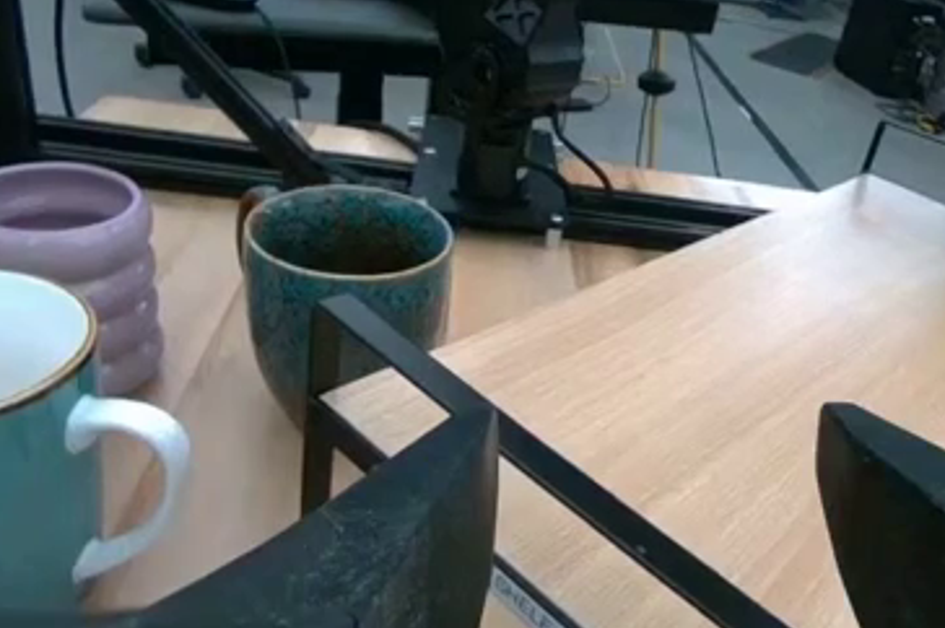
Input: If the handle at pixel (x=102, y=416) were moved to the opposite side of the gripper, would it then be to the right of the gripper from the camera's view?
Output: Yes
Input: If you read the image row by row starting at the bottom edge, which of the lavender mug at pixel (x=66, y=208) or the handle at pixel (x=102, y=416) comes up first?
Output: The handle
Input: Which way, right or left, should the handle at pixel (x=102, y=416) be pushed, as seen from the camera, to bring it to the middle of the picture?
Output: Right
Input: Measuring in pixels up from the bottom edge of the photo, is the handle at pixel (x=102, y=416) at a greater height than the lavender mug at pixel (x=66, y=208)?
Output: No
